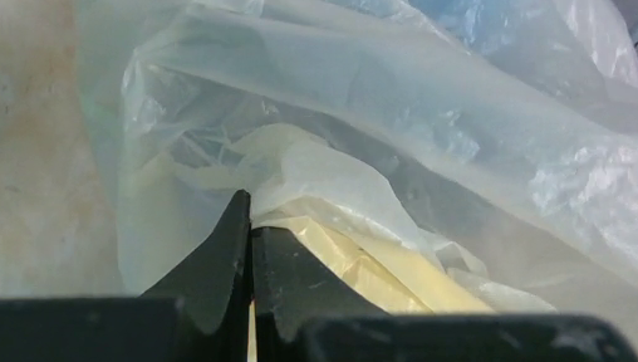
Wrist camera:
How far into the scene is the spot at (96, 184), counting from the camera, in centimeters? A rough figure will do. 31 centimeters
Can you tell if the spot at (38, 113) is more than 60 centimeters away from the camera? No
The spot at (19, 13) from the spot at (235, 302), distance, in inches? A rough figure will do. 11 inches
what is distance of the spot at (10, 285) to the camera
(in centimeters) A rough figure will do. 28 centimeters
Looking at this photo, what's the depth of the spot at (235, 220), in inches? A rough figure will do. 5 inches
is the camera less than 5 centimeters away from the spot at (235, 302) No
